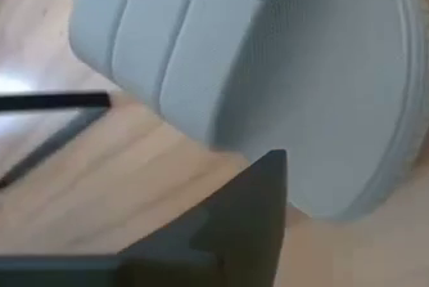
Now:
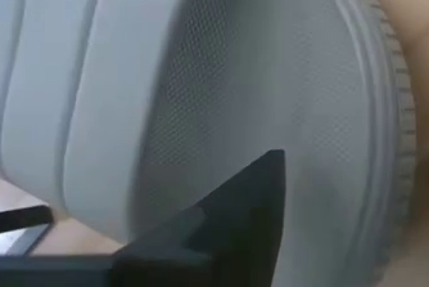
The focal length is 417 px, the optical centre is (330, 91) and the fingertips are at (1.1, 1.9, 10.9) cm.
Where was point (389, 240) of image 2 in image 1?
[399, 177]
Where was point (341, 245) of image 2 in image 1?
[360, 181]
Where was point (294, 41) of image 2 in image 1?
[356, 17]
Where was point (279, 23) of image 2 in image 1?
out of view
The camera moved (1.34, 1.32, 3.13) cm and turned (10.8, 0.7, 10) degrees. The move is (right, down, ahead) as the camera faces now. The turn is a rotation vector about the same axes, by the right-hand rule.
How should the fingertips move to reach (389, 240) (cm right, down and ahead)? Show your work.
Same point in image 1: (399, 177)
Lens distortion: small
Corrected for the turn = (399, 177) rotated by (-10.8, -0.7, -10) degrees = (419, 249)
Disparity in x = 419 - 389 = 30 px
Pixels from centre = 419 - 330 = 89 px
Depth = (focal length * move right - pixels from centre * move ahead) / disparity = (417 * 1.34 - 89 * 3.13) / 30 = (558.78 - 278.57) / 30 = 280.21 / 30 = 9.3 cm
Right of the camera = (x - centre x) * depth / focal length = (389 - 330) * 9.3 / 417 = 1.3 cm
Down from the camera = (y - centre y) * depth / focal length = (240 - 91) * 9.3 / 417 = 3.3 cm
Offset = (right, down, depth) - fingertips = (1.3, 3.3, 9.3) - (1.1, 1.9, 10.9) = (0.2, 1.4, -1.6) cm
Is that point where the fingertips would close? yes
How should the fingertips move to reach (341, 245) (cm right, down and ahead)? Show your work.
Same point in image 1: (360, 181)
Lens distortion: small
Corrected for the turn = (360, 181) rotated by (-10.8, -0.7, -10) degrees = (380, 261)
Disparity in x = 380 - 341 = 39 px
Pixels from centre = 380 - 330 = 50 px
Depth = (focal length * move right - pixels from centre * move ahead) / disparity = (417 * 1.34 - 50 * 3.13) / 39 = (558.78 - 156.5) / 39 = 402.28 / 39 = 10.3 cm
Right of the camera = (x - centre x) * depth / focal length = (341 - 330) * 10.3 / 417 = 0.3 cm
Down from the camera = (y - centre y) * depth / focal length = (245 - 91) * 10.3 / 417 = 3.8 cm
Offset = (right, down, depth) - fingertips = (0.3, 3.8, 10.3) - (1.1, 1.9, 10.9) = (-0.8, 1.9, -0.6) cm
Is that point where the fingertips would close? maybe
